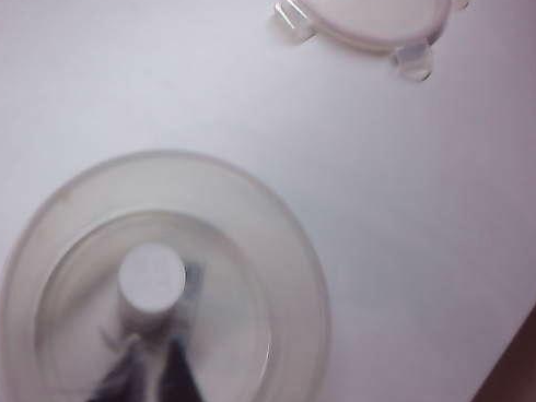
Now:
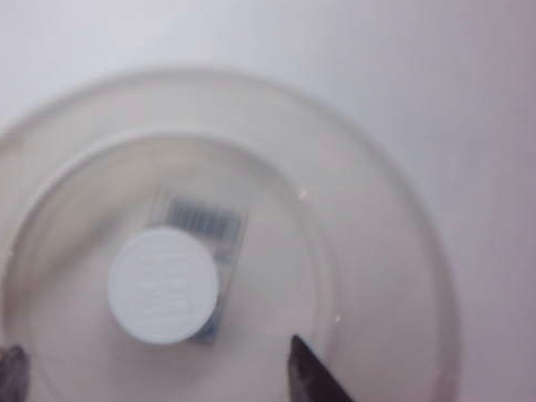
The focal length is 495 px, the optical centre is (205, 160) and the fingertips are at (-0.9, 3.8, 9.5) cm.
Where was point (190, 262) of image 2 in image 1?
[168, 263]
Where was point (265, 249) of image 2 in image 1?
[219, 290]
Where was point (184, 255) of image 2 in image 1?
[164, 259]
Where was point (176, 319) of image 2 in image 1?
[160, 296]
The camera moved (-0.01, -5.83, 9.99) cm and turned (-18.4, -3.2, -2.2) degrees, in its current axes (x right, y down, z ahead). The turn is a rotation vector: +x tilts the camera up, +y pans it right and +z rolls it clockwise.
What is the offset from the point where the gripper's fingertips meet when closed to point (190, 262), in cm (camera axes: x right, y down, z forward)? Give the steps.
In image 1: (168, 263)
Lens distortion: small
With the camera's turn undone = (168, 263) rotated by (18.4, 3.2, 2.2) degrees = (195, 101)
Parallax in y = 101 - 262 = -161 px
Pixels from centre = 101 - 160 = -59 px
Depth = (focal length · move down - pixels from centre · move ahead) / parallax = (495 · (-5.83) - (-59) · 9.99) / (-161) = (-2885.85 - (-589.41)) / (-161) = -2296.44 / (-161) = 14.3 cm
Right of the camera = (x - centre x) · depth / focal length = (190 - 205) · 14.3 / 495 = -0.4 cm
Down from the camera = (y - centre y) · depth / focal length = (262 - 160) · 14.3 / 495 = 2.9 cm
Offset = (right, down, depth) - fingertips = (-0.4, 2.9, 14.3) - (-0.9, 3.8, 9.5) = (0.5, -0.9, 4.8) cm
Between the fingers? no
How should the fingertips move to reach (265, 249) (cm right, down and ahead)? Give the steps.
In image 1: (219, 290)
Lens distortion: small
With the camera's turn undone = (219, 290) rotated by (18.4, 3.2, 2.2) degrees = (244, 129)
Parallax in y = 129 - 249 = -120 px
Pixels from centre = 129 - 160 = -31 px
Depth = (focal length · move down - pixels from centre · move ahead) / parallax = (495 · (-5.83) - (-31) · 9.99) / (-120) = (-2885.85 - (-309.69)) / (-120) = -2576.16 / (-120) = 21.5 cm
Right of the camera = (x - centre x) · depth / focal length = (265 - 205) · 21.5 / 495 = 2.6 cm
Down from the camera = (y - centre y) · depth / focal length = (249 - 160) · 21.5 / 495 = 3.9 cm
Offset = (right, down, depth) - fingertips = (2.6, 3.9, 21.5) - (-0.9, 3.8, 9.5) = (3.5, 0.1, 12.0) cm
Between the fingers? no
